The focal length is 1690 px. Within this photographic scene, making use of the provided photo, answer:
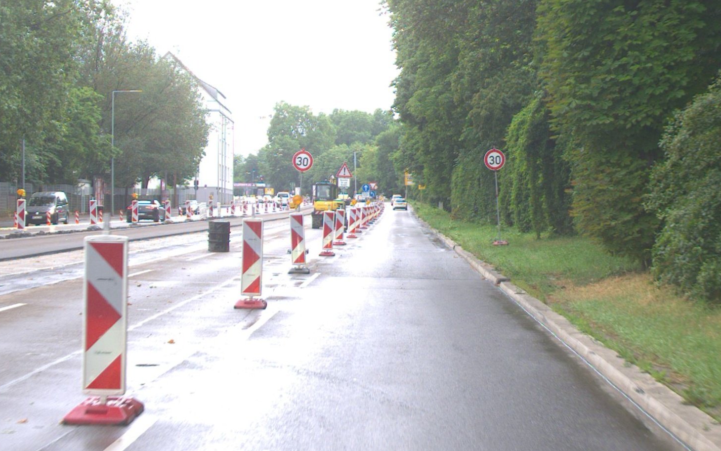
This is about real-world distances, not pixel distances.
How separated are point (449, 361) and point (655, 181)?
10766mm

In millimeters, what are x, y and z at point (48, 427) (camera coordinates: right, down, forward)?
(-1990, 1278, 10849)

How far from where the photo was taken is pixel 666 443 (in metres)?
10.3

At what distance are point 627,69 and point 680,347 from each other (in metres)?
11.2

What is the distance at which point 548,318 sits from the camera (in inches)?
853

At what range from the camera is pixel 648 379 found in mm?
13165

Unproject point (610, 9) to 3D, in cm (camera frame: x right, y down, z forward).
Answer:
(376, -323, 2539)

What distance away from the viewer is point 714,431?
10.2m

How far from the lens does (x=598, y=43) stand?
85.8ft

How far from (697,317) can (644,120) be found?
23.6 ft

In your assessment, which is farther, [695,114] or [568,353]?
[695,114]

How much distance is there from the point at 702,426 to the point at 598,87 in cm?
1528

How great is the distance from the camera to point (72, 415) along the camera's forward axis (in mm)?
11229

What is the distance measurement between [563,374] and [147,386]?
3721 millimetres

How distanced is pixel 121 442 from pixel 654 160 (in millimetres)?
16827

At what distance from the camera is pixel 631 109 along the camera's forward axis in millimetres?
25319

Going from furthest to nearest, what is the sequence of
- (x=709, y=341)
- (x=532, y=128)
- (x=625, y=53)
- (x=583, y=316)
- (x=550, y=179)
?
(x=532, y=128) > (x=550, y=179) > (x=625, y=53) > (x=583, y=316) > (x=709, y=341)

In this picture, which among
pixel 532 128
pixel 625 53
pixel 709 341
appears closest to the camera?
pixel 709 341

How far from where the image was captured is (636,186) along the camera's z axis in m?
25.6

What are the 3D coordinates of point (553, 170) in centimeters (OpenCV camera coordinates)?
(595, -167, 5221)

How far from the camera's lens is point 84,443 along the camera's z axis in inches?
386

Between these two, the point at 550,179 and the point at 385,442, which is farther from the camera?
the point at 550,179

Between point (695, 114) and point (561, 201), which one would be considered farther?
point (561, 201)
